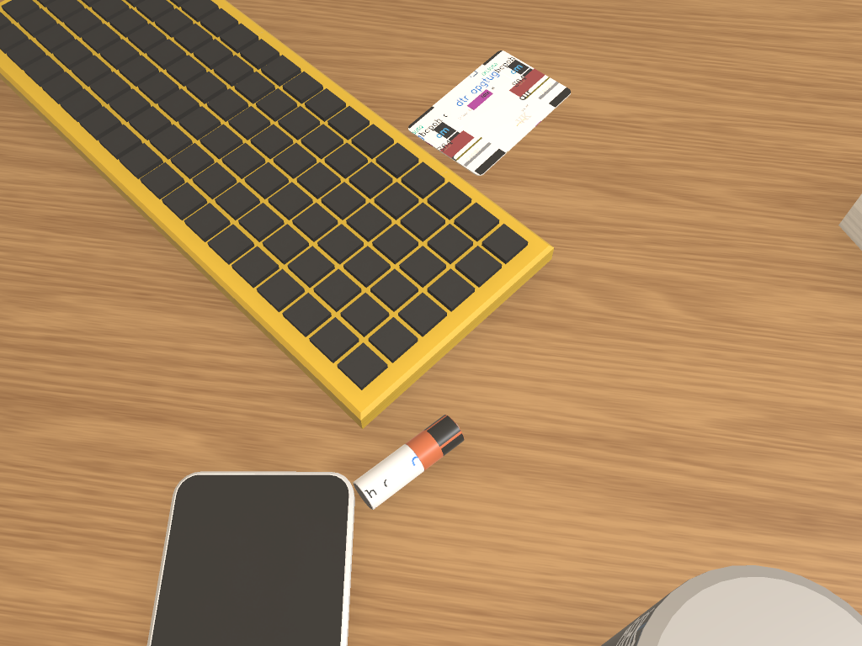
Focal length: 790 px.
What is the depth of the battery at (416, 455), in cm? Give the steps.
True size: about 5.1 cm
Opposite edges: (361, 496), (457, 425)
Apparent size = sqrt((457 - 361)^2 + (496 - 425)^2) = 119 px
Depth = focal length * true size / apparent size = 790 * 5.1 / 119 = 33.9 cm
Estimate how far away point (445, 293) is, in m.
0.37
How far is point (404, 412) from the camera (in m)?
0.36
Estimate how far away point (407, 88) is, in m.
0.46
